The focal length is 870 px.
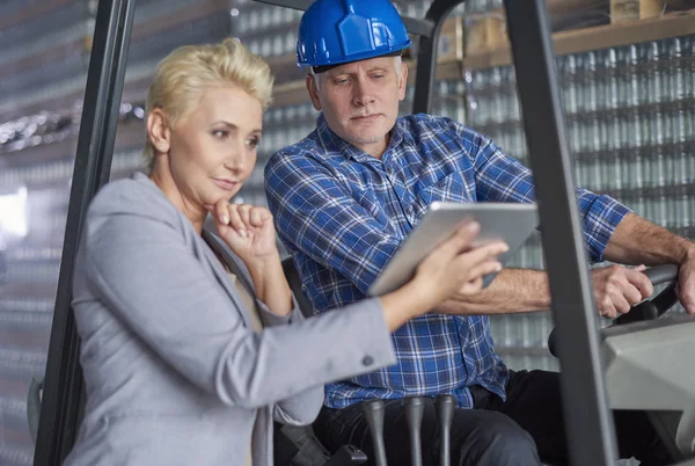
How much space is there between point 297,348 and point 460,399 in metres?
0.82

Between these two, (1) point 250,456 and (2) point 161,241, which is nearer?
(2) point 161,241

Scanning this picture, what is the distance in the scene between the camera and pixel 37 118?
5277mm

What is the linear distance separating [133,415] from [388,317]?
1.43 feet

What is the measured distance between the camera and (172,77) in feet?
4.95

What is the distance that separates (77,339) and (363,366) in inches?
34.0

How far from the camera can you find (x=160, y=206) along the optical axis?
141cm

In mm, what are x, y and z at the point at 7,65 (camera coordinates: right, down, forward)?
(-2233, -1100, 5695)

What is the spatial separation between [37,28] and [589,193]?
4.21 metres

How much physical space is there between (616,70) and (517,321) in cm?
102

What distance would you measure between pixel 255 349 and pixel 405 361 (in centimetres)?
72

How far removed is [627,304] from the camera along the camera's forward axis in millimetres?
1740

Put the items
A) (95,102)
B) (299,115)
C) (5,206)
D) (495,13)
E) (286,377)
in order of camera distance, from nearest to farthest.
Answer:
(286,377) < (95,102) < (495,13) < (299,115) < (5,206)

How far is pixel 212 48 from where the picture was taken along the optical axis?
1.55m

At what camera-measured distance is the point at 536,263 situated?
10.8 ft

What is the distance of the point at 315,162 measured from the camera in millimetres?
2066

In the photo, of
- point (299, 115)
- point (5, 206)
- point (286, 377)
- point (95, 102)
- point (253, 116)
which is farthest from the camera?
point (5, 206)

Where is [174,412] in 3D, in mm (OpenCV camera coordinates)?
(-278, 287, 1390)

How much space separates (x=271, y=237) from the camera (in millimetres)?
1602

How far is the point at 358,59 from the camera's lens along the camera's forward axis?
2094mm

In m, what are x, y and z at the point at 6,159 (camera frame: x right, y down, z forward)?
(-2.21, -0.48, 5.62)

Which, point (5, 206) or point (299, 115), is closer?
point (299, 115)

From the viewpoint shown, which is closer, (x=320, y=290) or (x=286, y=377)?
(x=286, y=377)
